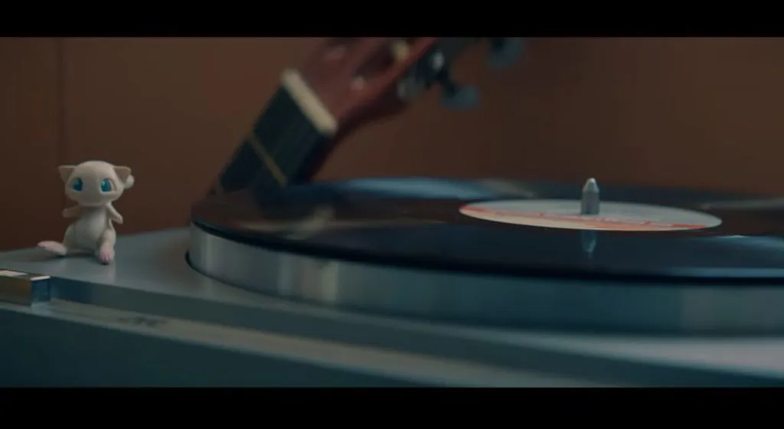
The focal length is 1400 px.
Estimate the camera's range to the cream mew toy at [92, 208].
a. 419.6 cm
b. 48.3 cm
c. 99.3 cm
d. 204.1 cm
b
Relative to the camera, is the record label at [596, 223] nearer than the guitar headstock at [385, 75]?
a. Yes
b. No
a
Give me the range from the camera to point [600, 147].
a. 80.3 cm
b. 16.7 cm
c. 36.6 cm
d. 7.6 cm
a
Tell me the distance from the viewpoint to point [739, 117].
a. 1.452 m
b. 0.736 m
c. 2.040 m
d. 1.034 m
b
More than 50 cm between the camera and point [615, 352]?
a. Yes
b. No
b
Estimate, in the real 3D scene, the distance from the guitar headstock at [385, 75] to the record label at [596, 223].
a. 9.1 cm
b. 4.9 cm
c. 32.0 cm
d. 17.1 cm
d
